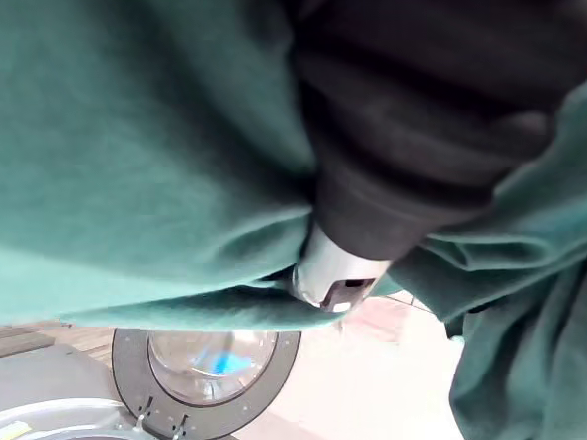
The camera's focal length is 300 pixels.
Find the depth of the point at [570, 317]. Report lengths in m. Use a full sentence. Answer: The distance between the lens and the point at [570, 317] is 0.089 m.
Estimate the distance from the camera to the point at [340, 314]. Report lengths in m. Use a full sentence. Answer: The distance from the camera to the point at [340, 314] comes out to 0.104 m.
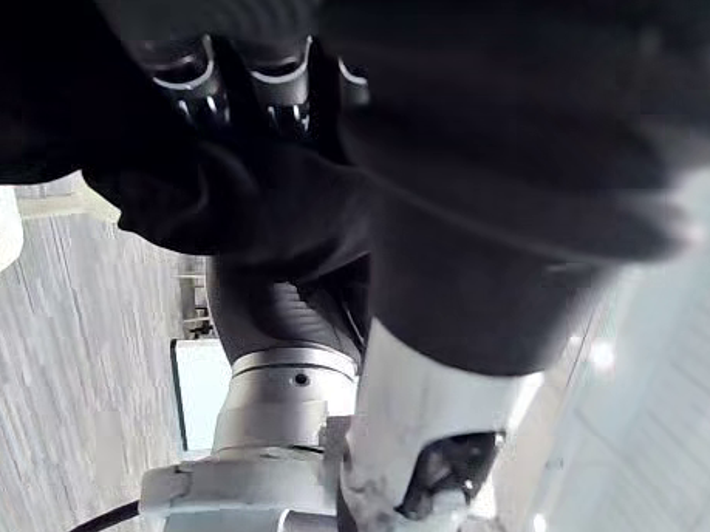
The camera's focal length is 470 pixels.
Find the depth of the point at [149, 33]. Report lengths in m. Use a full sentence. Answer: The distance between the lens and the point at [149, 33] is 0.083 m.
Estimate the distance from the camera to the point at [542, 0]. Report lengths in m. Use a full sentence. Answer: The distance from the camera to the point at [542, 0] comes out to 0.048 m.
